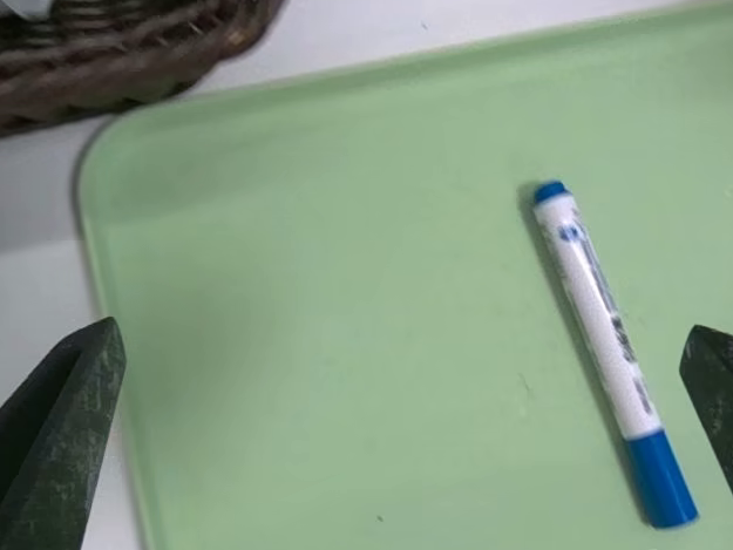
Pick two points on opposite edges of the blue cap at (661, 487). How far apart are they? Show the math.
True span ≈ 3.7 cm
Opposite edges: (641, 438), (677, 526)
Apparent span = √((677 - 641)² + (526 - 438)²) = 95 px
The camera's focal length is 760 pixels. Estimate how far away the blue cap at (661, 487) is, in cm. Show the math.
Depth = focal length · true span / apparent span = 760 · 3.7 / 95 = 29.6 cm
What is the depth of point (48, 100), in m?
0.225
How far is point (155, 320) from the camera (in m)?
0.308
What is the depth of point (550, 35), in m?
0.324
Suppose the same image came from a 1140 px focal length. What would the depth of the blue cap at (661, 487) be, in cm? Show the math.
Depth = focal length · true span / apparent span = 1140 · 3.7 / 95 = 44.4 cm
